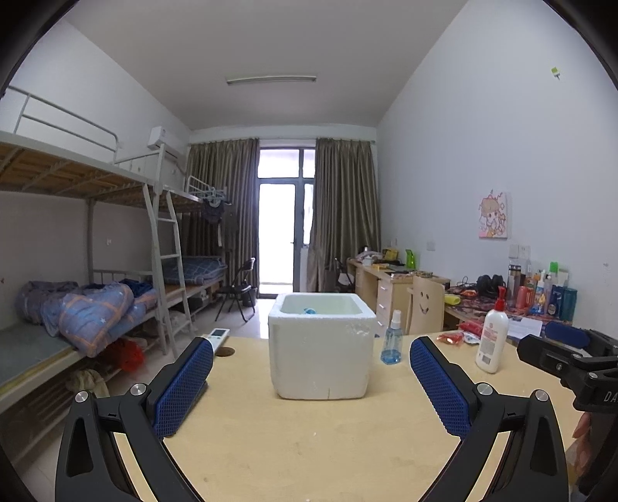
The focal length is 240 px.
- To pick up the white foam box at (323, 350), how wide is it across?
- 0.170 metres
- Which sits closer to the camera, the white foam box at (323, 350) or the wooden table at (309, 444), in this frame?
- The wooden table
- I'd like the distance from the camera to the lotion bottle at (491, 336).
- 0.402 metres
